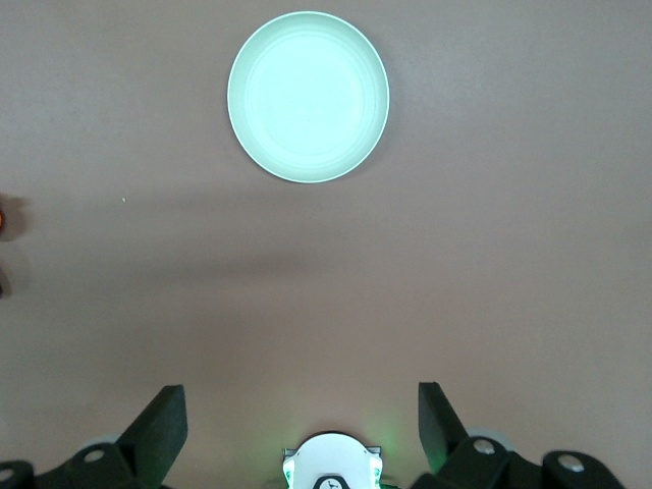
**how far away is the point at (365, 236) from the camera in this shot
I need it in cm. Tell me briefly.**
The camera is 61.9 centimetres from the point at (365, 236).

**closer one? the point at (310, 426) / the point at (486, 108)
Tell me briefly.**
Closer: the point at (486, 108)

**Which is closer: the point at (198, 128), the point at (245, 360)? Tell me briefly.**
The point at (198, 128), it seems.

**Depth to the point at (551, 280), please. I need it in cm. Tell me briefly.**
It's 63.4 centimetres away.

